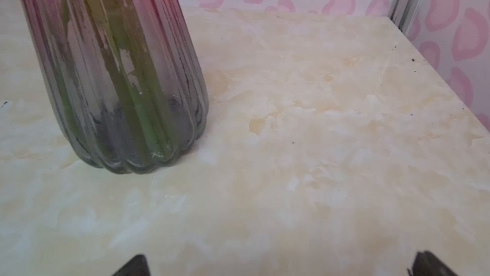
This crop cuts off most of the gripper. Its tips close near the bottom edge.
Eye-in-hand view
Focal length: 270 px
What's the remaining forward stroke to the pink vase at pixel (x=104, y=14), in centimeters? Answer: 7.8
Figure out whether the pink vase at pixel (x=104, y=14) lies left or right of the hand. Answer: left
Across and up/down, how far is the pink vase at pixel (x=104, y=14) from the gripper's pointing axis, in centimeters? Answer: left: 8.6 and up: 7.0
